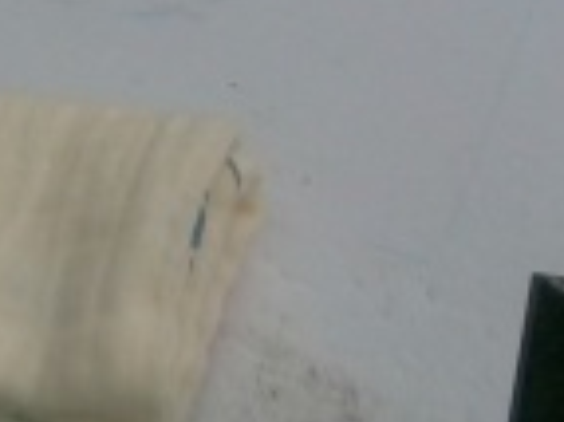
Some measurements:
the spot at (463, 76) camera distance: 22.5 centimetres
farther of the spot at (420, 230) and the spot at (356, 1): the spot at (356, 1)
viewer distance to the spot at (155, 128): 17.6 centimetres
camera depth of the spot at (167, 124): 17.7 centimetres
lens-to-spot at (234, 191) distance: 17.5 centimetres
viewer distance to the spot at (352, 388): 15.5 centimetres
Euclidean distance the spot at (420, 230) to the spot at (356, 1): 8.5 centimetres
